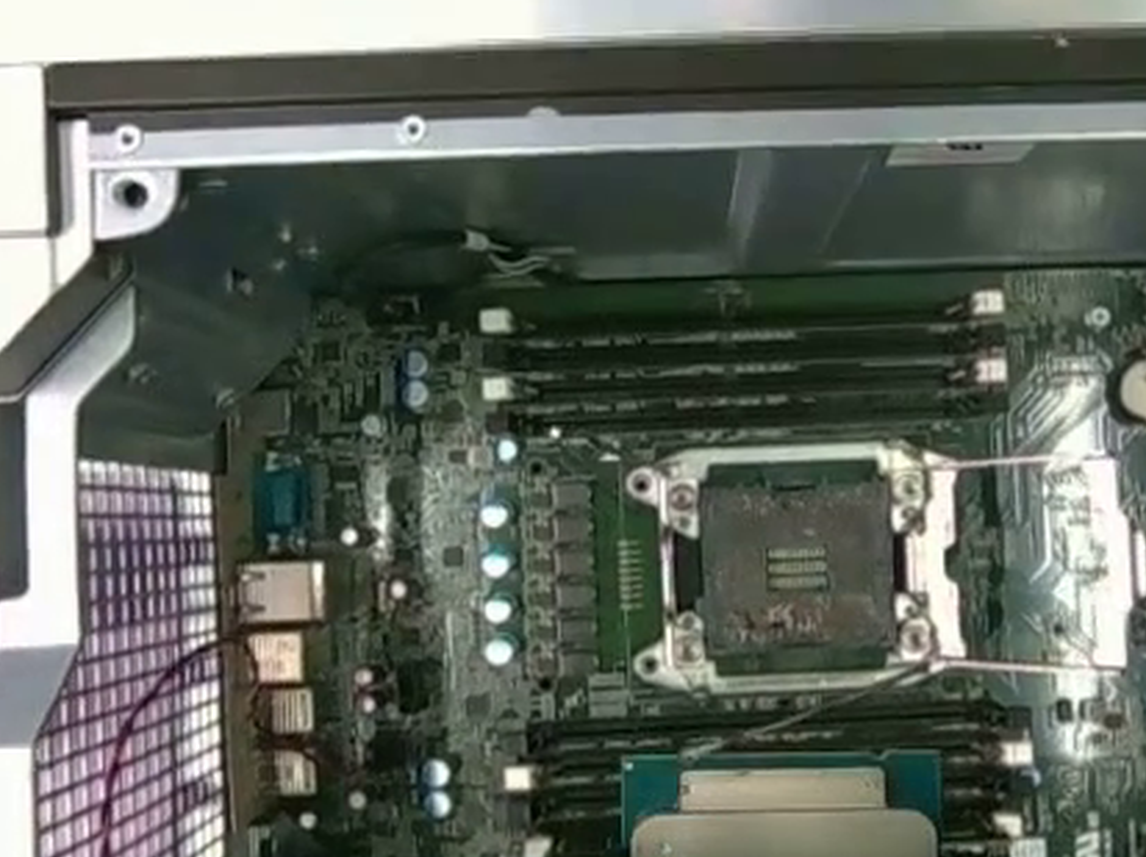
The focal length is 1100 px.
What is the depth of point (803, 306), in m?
0.34
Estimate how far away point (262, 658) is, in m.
0.31
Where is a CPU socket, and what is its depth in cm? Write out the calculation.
Location: (806, 578)
Endpoints: (663, 573), (945, 561)
Apparent span = √((945 − 663)² + (573 − 561)²) = 282 px
True span ≈ 8.7 cm
Distance from the camera = focal length × true span ÷ apparent span = 1100 × 8.7 ÷ 282 = 33.9 cm
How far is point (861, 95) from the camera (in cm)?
19.7
